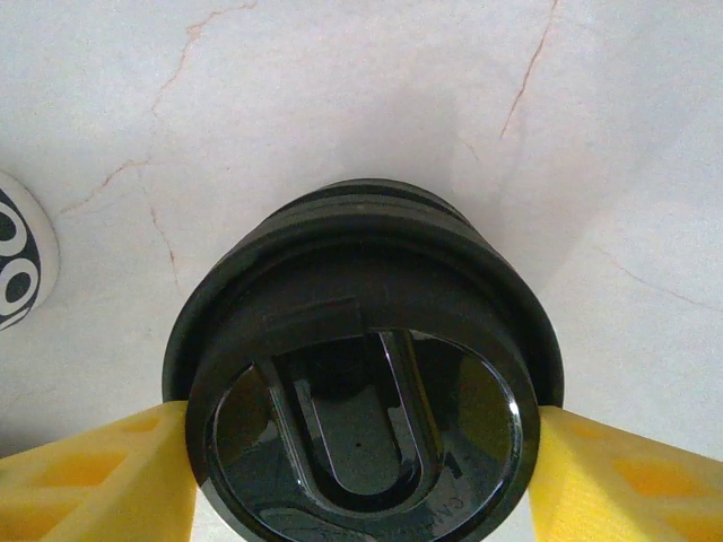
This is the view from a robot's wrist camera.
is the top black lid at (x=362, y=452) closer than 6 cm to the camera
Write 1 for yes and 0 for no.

0

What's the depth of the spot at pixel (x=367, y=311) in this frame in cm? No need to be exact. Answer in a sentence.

In camera coordinates, the spot at pixel (x=367, y=311) has a depth of 7 cm.

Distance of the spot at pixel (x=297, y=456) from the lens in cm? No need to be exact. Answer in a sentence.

The estimated depth of the spot at pixel (x=297, y=456) from the camera is 9 cm.

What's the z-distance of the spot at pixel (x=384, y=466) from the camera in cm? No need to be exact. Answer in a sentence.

The estimated depth of the spot at pixel (x=384, y=466) from the camera is 9 cm.

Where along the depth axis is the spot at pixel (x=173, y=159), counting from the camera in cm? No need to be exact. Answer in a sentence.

The depth of the spot at pixel (x=173, y=159) is 15 cm.

